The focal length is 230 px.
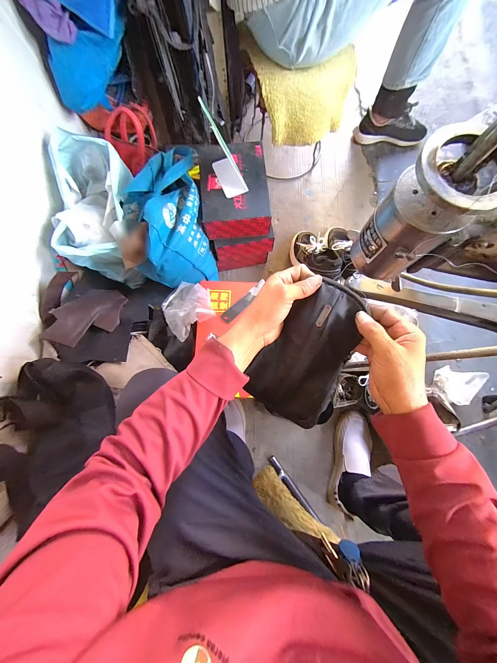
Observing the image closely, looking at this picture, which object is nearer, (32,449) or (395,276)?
(395,276)

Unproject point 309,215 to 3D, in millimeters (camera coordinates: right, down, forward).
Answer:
(209, -401, 791)

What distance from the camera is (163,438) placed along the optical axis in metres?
0.260

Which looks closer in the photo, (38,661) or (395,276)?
(38,661)

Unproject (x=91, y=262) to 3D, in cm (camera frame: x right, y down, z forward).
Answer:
(-38.5, -16.9, 56.2)

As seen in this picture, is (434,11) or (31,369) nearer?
(31,369)

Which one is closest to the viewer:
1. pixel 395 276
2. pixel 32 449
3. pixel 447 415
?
pixel 395 276

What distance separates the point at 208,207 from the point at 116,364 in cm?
43.3

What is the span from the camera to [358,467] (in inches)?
23.41

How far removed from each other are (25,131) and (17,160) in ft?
0.220

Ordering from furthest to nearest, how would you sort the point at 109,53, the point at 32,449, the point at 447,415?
the point at 447,415, the point at 109,53, the point at 32,449

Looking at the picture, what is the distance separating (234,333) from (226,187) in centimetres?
43.7

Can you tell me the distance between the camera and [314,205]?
0.792 m

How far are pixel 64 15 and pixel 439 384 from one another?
1196mm

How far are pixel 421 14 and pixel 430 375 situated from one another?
34.84 inches

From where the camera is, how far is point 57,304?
52.1 cm

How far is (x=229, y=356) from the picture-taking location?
285 mm

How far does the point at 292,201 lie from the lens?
80.2 cm

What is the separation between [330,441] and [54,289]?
0.822 meters

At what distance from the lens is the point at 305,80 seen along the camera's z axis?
54.7 centimetres

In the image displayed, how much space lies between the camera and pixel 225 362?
28.5 centimetres

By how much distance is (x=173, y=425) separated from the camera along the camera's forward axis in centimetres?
26.3

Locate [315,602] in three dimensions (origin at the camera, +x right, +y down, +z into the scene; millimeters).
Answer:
(69, 276, 233)
